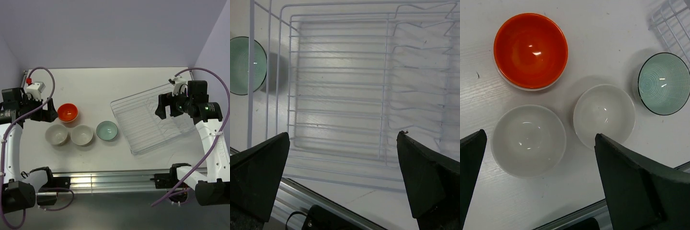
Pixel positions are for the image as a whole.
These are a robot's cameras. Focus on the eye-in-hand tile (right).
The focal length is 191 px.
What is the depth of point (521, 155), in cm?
35.4
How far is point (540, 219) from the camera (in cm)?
36.8
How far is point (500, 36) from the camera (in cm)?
27.8
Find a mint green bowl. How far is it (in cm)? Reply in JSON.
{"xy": [664, 84], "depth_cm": 38.8}
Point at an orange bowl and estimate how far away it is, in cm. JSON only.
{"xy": [530, 50], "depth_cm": 31.4}
